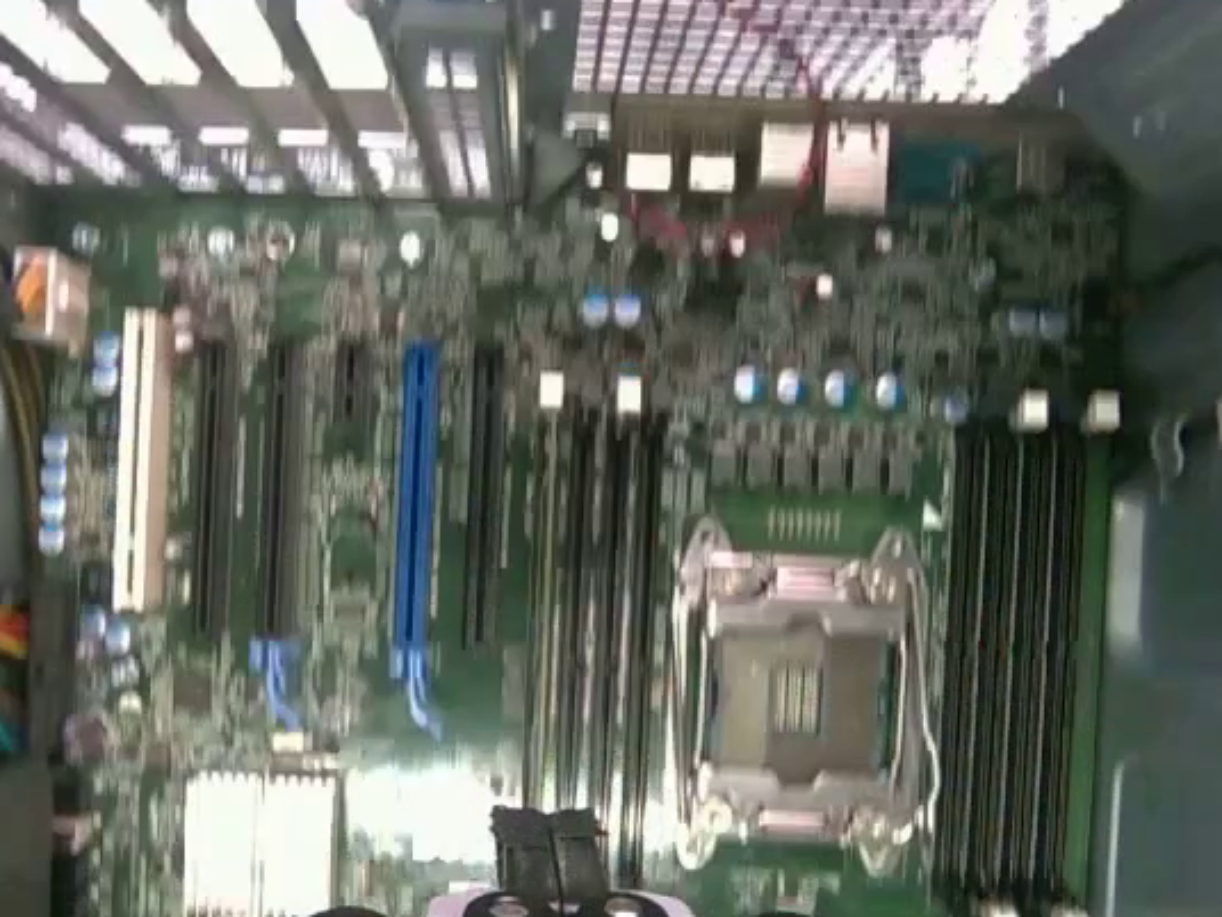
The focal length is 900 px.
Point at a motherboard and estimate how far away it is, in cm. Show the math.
Location: (673, 518)
Endpoints: (50, 576), (1097, 591)
Size in the image = sqrt((1097 - 50)^2 + (591 - 576)^2) = 1047 px
Real size ≈ 31.6 cm
Distance from the camera = focal length * real size / size in the image = 900 * 31.6 / 1047 = 27.2 cm
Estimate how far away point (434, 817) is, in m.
0.271
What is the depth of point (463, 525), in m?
0.271
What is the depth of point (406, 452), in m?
0.263
